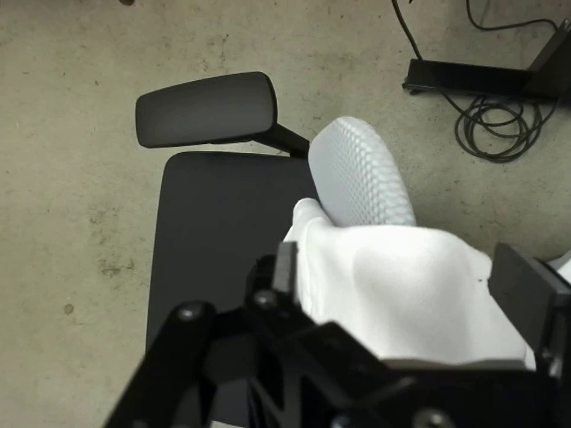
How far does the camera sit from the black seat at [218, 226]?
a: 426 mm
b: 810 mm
b
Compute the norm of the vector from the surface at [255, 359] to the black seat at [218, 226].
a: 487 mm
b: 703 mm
b
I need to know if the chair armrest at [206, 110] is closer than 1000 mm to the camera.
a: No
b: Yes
b
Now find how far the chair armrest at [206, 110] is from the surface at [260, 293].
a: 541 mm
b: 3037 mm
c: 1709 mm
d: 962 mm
a
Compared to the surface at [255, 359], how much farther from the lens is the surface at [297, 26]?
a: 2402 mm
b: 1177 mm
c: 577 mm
b
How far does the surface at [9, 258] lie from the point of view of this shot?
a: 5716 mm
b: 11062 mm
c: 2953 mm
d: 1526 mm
d
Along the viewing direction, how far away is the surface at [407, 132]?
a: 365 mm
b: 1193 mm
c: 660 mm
b
